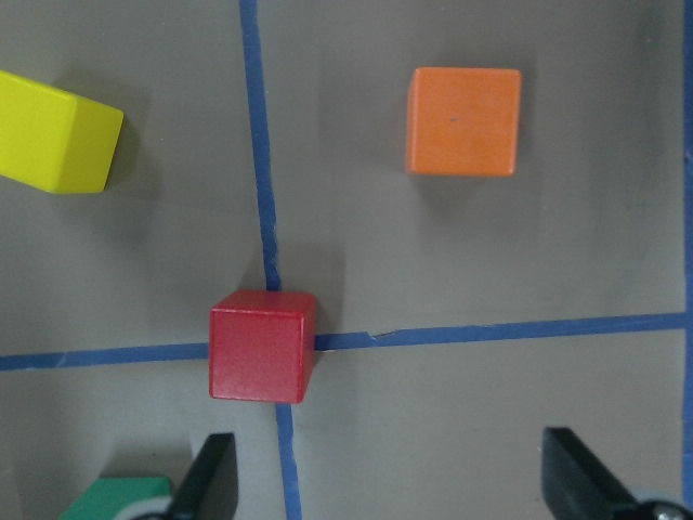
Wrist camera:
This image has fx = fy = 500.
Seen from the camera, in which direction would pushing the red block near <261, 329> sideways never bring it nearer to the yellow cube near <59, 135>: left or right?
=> right
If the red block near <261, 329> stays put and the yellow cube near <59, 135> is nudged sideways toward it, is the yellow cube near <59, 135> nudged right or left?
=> right
